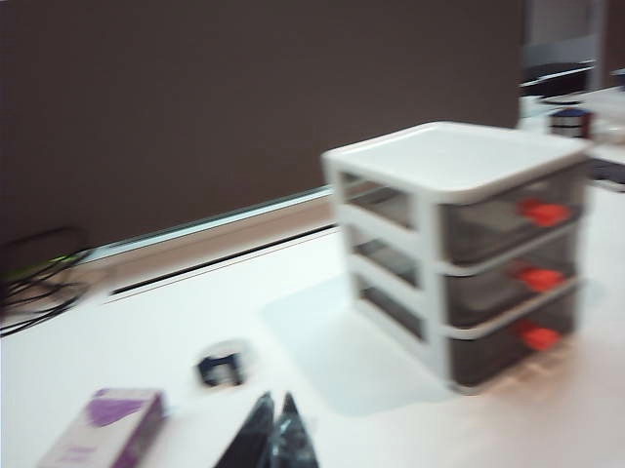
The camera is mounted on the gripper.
Which sits further from the lens, point (217, 338) or point (106, 47)? point (106, 47)
Distance between point (192, 314) and the drawer seen at (459, 253) please
Report lengths in cm. No need to be exact. Digits only. 31
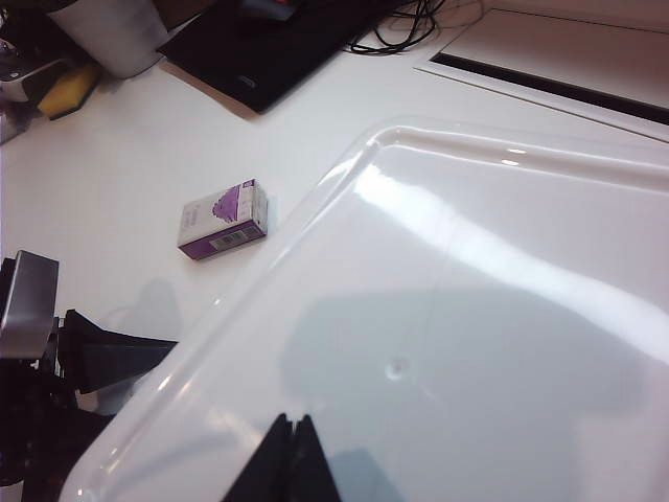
Which sits further from the lens, point (132, 45) or the white-and-purple box seen at (222, 220)? point (132, 45)
Distance between point (359, 222) and the white-and-purple box seen at (222, 220) please
Report lengths in cm. No need to be exact. Digits only. 12
